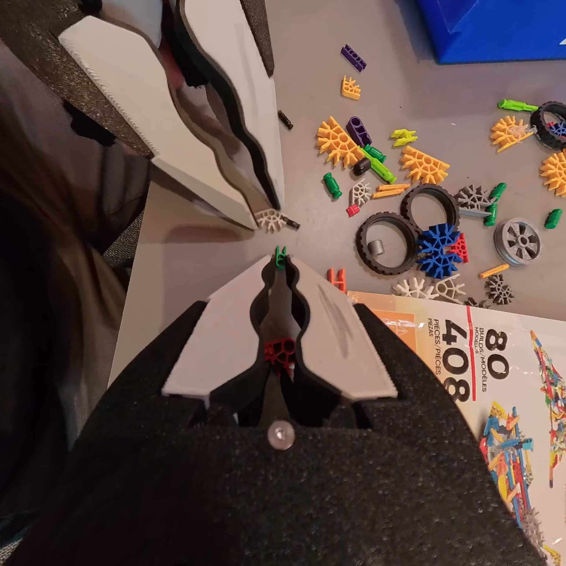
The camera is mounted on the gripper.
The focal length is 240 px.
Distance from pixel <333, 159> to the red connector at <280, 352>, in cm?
About 13.9 cm.
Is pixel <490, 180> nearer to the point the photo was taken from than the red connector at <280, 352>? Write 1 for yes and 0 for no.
0
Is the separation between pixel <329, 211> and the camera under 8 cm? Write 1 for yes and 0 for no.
0
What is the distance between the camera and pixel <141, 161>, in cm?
About 30.4 cm.
